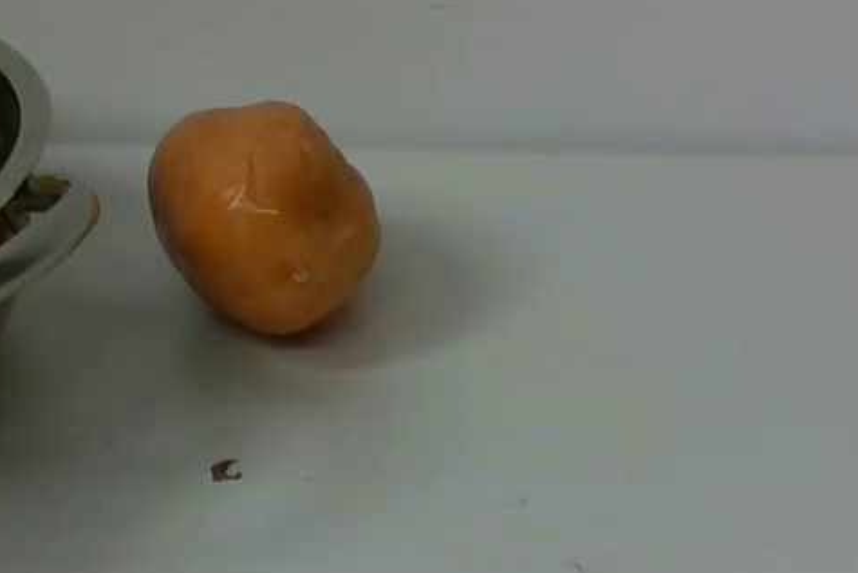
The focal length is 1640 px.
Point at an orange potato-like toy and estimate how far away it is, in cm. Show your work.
Position in the image: (268, 228)
Edge pixels: (183, 120), (341, 308)
Apparent size = √((341 − 183)² + (308 − 120)²) = 246 px
True size ≈ 7.0 cm
Depth = focal length × true size ÷ apparent size = 1640 × 7.0 ÷ 246 = 46.7 cm
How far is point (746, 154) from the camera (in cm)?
56.8
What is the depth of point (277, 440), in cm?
44.1
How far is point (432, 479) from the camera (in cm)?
42.1
